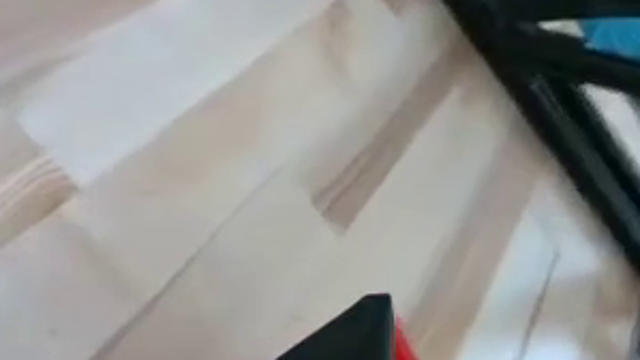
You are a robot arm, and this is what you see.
Q: How far does the surface at (x=469, y=131) sit from the surface at (x=80, y=46)?
A: I'd say 0.241 meters.
Q: Tell me the distance between the surface at (x=478, y=176) and the surface at (x=227, y=172).
A: Best guess: 0.181 meters.
Q: Let me know the depth of the surface at (x=371, y=271).
A: Its depth is about 0.337 meters.
Q: Tell me the distance between the camera and the surface at (x=478, y=176).
A: About 0.426 meters.
Q: What is the distance between the camera and the surface at (x=80, y=46)?
A: That's 0.288 meters.
Q: Which one's further back, the surface at (x=369, y=311) or the surface at (x=227, y=172)?
A: The surface at (x=227, y=172) sits farther back.
Q: Say whether the surface at (x=305, y=326) is located less than 0.4 meters from the camera that shot this. Write 1 for yes and 0 for no.
A: 1
Q: 0.9 meters: is the surface at (x=469, y=131) farther than that from the camera? Write 1 for yes and 0 for no.
A: 0
